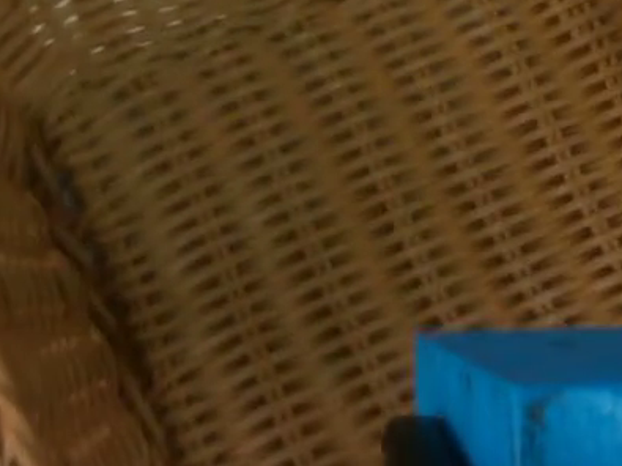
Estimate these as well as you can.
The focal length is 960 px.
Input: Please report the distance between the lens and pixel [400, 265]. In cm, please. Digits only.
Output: 25.4
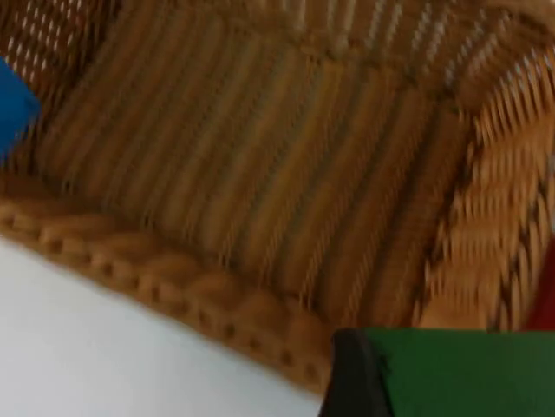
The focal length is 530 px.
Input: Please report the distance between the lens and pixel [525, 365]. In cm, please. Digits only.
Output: 10.3
